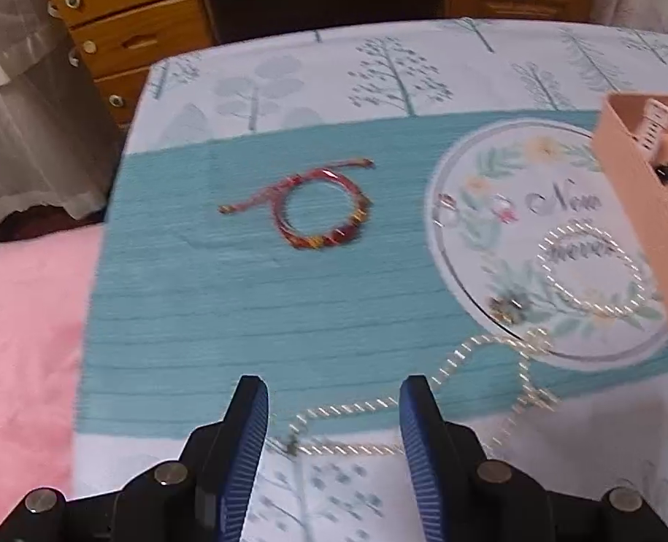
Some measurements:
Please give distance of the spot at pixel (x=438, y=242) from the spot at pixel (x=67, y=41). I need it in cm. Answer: Best guess: 107.3 cm.
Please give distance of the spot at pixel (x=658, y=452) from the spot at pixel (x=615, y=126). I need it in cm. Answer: Best guess: 22.1 cm.
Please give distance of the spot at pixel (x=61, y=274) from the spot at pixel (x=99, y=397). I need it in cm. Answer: Best guess: 27.6 cm.
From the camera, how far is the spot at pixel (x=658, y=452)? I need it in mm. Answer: The camera is 192 mm from the spot at pixel (x=658, y=452).
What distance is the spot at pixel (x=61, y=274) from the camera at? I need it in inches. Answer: It's roughly 17.7 in from the lens.
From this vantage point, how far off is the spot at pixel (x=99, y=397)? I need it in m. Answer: Looks like 0.245 m.
